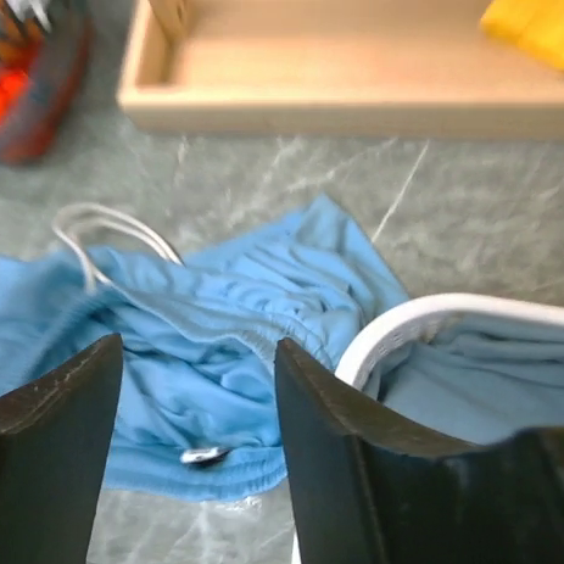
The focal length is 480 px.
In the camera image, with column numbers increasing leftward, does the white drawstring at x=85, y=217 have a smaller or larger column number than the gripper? larger
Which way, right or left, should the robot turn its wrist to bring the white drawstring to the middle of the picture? left
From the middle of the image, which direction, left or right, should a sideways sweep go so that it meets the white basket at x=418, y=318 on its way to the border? right
